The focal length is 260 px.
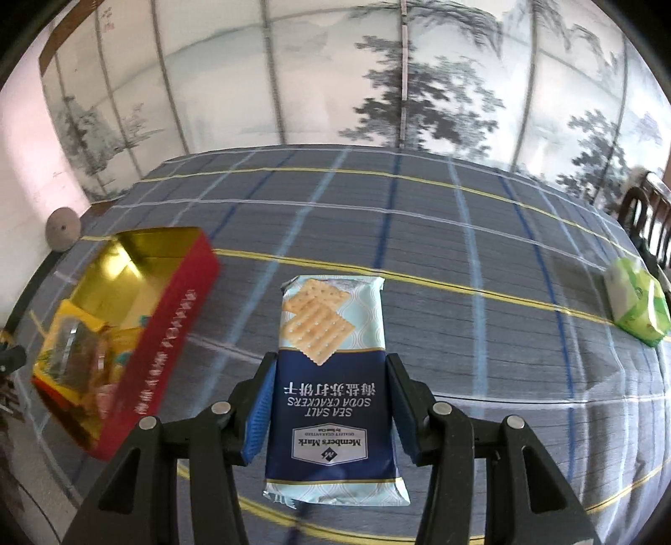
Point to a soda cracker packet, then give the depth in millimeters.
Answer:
(331,373), 106 millimeters

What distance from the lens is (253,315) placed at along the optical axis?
0.716 ft

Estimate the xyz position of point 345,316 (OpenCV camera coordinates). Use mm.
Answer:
(7, 13, 126)

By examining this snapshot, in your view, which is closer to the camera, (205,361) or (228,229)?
(205,361)

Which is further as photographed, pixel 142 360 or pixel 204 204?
pixel 204 204

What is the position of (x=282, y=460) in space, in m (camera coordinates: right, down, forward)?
(-0.018, 0.064, 0.081)

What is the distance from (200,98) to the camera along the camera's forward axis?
772mm

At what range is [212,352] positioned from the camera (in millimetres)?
196

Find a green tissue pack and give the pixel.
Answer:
(635, 304)

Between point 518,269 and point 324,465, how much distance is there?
279 mm

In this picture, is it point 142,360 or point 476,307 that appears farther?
point 476,307

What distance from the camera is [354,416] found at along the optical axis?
0.093 meters

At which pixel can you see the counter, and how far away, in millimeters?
(461, 294), 219 millimeters

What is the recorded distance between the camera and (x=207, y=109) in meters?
0.819

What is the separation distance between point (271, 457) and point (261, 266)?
202 mm

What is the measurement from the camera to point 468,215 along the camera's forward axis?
298 millimetres

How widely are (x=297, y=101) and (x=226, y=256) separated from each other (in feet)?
2.814

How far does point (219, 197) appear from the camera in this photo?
36.5 centimetres

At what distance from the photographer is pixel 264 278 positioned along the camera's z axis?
245 mm

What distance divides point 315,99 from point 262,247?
82.7cm
